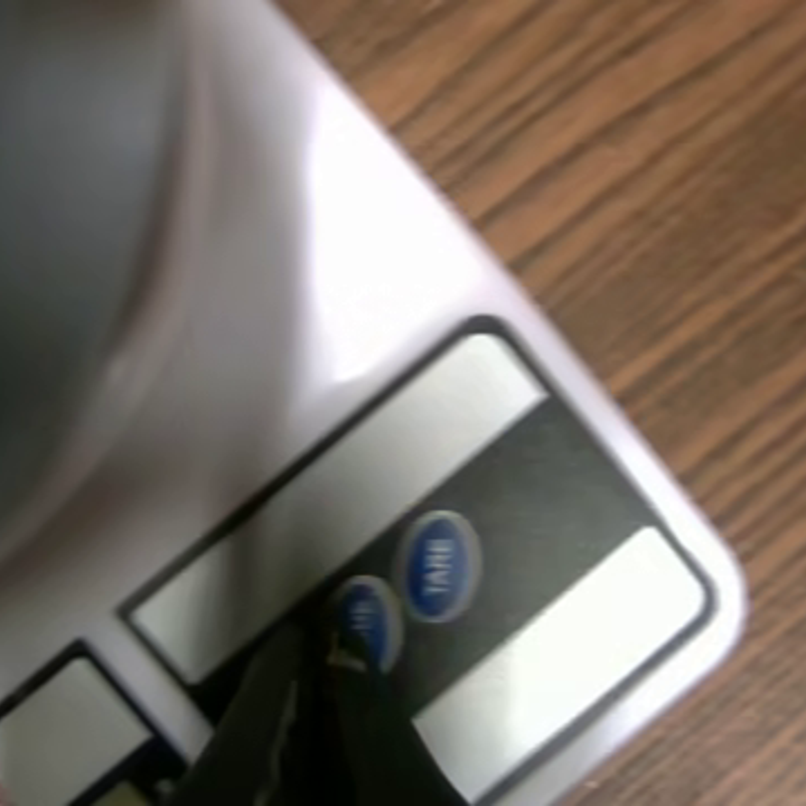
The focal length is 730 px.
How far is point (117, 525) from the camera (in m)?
0.102
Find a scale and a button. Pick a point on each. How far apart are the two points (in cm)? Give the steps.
Scale: at (381, 455), depth: about 10.2 cm
Button: at (442, 558), depth: about 10.3 cm
Offset in the image plane: about 1.7 cm
Depth offset = 10.3 - 10.2 = 0.1 cm
Straight-line distance = sqrt(offset in the image plane^2 + depth offset^2) = sqrt(1.7^2 + 0.1^2) = 1.7 cm
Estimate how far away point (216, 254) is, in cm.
10.3
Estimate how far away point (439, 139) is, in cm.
12.7
